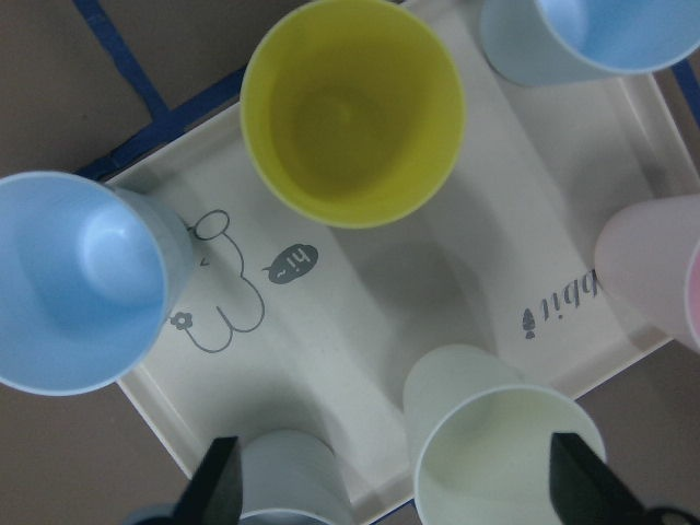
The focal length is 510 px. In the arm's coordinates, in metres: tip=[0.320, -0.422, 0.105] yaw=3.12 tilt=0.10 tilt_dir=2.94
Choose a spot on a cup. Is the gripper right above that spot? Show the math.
Cup: at (482, 423)
Going straight down, the gripper lands at: (358, 345)
Gap right in the picture ≈ 0.065 m
Gap up in the picture ≈ -0.044 m
Picture right, in the arm's axes = (cos(yaw), sin(yaw)) = (cos(3.12), sin(3.12)) = (-1.000, 0.022)
Picture up, in the arm's axes = (-sin(yaw), cos(yaw)) = (-0.022, -1.000)
Move = gap right × picture right + gap up × picture up = 0.065 × (-1.000, 0.022) + (-0.044) × (-0.022, -1.000) = (-0.064, 0.045) m
Target = tip + move = (0.320, -0.422) + (-0.064, 0.045) = (0.256, -0.377) m
Length of the move = √((-0.064)² + 0.045²) = 0.078 m
Lined up (within 0.02 m)? 0.078 ≥ 0.02, so no
